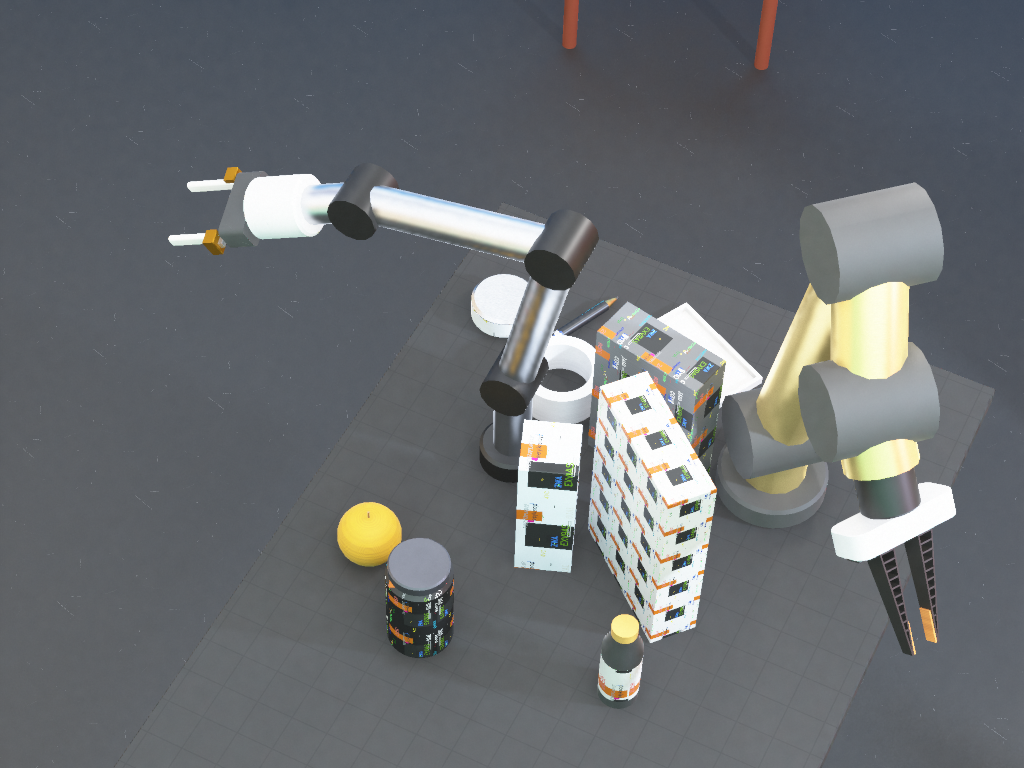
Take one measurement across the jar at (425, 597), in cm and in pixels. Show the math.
True size ≈ 7.4 cm
Opposite edges: (386, 597), (453, 597)
Apparent size = 453 - 386 = 67 px
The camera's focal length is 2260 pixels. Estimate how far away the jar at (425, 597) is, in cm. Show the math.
Depth = focal length × true size / apparent size = 2260 × 7.4 / 67 = 249.6 cm
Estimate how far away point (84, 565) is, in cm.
368.0
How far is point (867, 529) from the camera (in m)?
2.286
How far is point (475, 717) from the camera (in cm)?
253.9
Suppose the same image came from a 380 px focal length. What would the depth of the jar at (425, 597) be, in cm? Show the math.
Depth = focal length × true size / apparent size = 380 × 7.4 / 67 = 42.0 cm
